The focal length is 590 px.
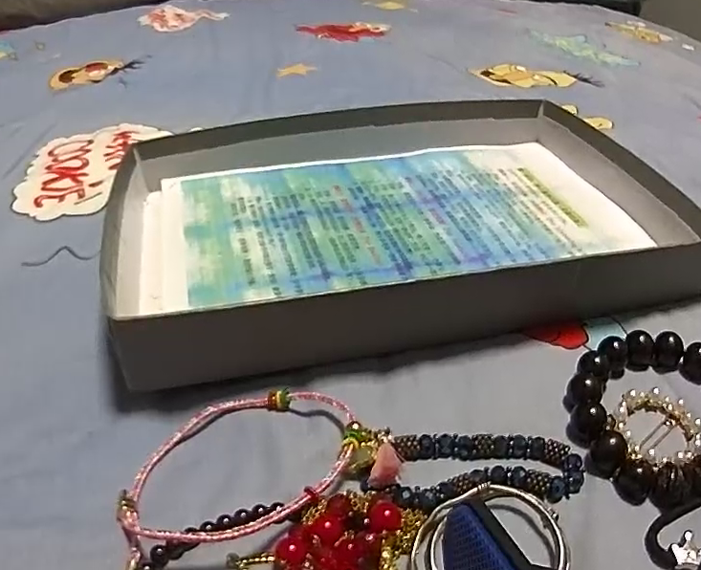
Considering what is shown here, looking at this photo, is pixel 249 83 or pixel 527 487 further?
pixel 249 83

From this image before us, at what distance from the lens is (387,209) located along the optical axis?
339 mm

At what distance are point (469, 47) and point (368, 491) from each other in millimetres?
660

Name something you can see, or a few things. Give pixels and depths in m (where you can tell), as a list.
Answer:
- shallow grey box [400,324]: 0.227 m
- black bead bracelet [657,410]
- pink cord bracelet [208,453]

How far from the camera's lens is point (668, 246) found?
0.245m

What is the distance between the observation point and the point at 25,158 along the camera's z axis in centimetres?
41.2

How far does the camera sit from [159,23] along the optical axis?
83.3 cm

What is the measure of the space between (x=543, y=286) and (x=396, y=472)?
4.08 inches

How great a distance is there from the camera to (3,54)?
28.97 inches

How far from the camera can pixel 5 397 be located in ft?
0.689

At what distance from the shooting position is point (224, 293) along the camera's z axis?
0.884 feet

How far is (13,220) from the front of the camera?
328 millimetres

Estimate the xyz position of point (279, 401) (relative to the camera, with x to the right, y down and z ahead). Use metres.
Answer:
(-0.026, 0.043, 0.213)

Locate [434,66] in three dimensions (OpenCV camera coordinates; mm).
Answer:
(101, -239, 617)

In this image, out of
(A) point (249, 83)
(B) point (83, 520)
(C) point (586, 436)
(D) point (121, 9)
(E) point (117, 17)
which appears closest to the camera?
(B) point (83, 520)

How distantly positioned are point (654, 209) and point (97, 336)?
31.1 centimetres

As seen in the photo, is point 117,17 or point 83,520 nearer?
point 83,520

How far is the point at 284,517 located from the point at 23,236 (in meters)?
0.248
